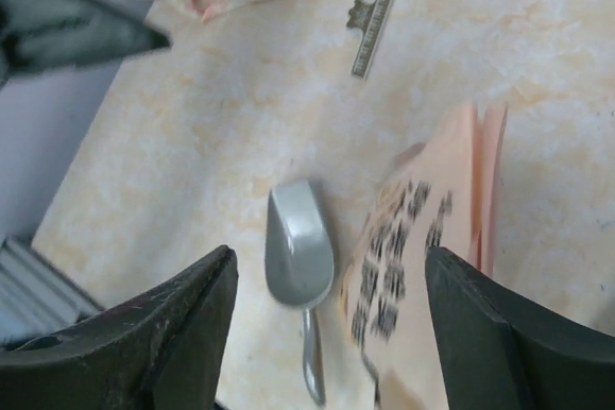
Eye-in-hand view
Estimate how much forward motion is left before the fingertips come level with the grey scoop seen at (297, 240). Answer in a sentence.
The forward offset of the grey scoop seen at (297, 240) from the gripper's fingertips along the tool axis is 217mm.
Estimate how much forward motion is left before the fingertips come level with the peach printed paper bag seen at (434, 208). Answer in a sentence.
The forward offset of the peach printed paper bag seen at (434, 208) from the gripper's fingertips along the tool axis is 77mm.
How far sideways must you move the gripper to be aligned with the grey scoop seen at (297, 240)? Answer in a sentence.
Centering the tool tip on the grey scoop seen at (297, 240) calls for a sideways translation of 51mm left.
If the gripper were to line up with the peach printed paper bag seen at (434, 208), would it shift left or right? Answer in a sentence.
Relative to the end effector, the peach printed paper bag seen at (434, 208) falls on the right.
